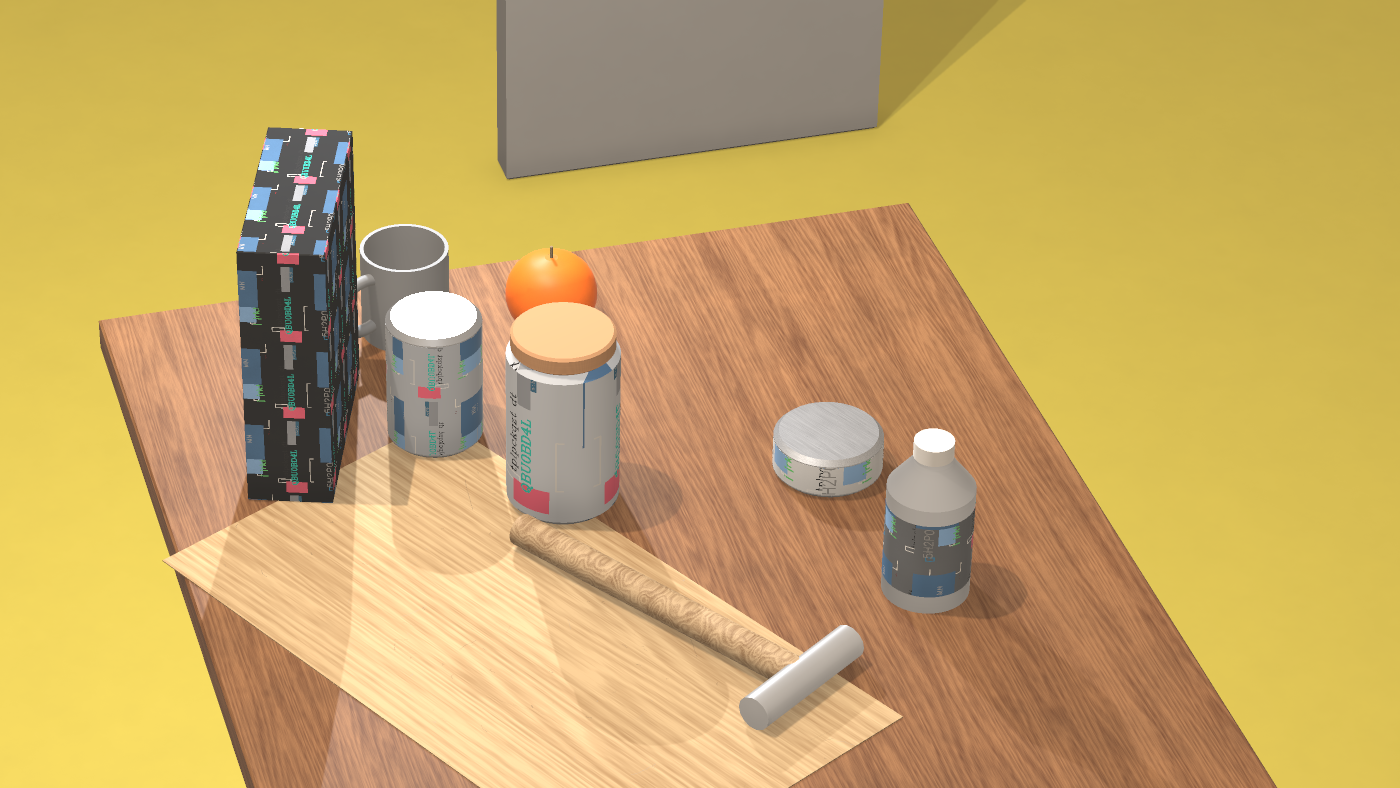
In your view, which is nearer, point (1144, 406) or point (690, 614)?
point (690, 614)

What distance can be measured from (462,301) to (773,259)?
358 mm

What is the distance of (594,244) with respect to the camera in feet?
15.655

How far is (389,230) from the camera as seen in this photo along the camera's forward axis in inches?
135.69

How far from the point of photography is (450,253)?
475.0 centimetres

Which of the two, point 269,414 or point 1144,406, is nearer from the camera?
point 269,414

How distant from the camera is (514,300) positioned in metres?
3.429

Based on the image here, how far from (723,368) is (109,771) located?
0.896 meters

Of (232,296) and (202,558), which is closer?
(202,558)

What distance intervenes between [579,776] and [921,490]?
0.333 metres

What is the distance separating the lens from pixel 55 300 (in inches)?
183.37

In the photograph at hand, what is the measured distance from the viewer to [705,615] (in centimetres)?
312.3

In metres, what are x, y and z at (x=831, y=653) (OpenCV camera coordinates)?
(0.094, 0.186, 3.092)

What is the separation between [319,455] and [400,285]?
0.211 meters

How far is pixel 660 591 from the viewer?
10.319ft

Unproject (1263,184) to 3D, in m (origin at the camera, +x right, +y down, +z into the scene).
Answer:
(0.640, -0.238, 4.904)

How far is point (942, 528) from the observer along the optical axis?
123.22 inches
